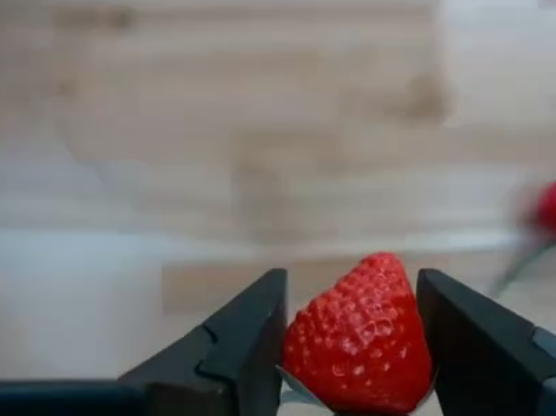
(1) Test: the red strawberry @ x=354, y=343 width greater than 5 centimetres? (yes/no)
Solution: No
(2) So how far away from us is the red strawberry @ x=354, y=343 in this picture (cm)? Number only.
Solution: 8.7
